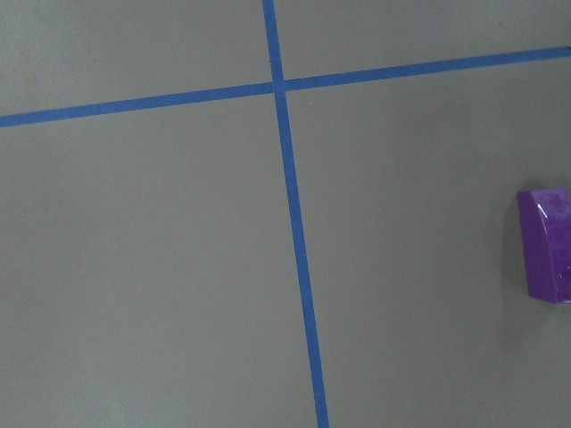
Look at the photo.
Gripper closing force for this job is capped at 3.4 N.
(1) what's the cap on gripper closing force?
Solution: 3.4 N
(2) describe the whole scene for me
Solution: A plain grey surface is crossed by two thin blue lines that meet near the top of the view. A purple block sits at the right edge, partly cut off by the frame. The rest of the surface is empty.
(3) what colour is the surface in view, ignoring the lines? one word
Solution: Grey
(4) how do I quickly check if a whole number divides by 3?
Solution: Add up its digits, and if that sum divides by 3 then so does the number.
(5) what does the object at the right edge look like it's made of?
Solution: It looks like smooth, slightly shiny plastic, or something painted to look like it.
(6) Please give distance of the purple block at pixel x=546, y=257 from the point at x=45, y=245.
Solution: approximately 428 mm
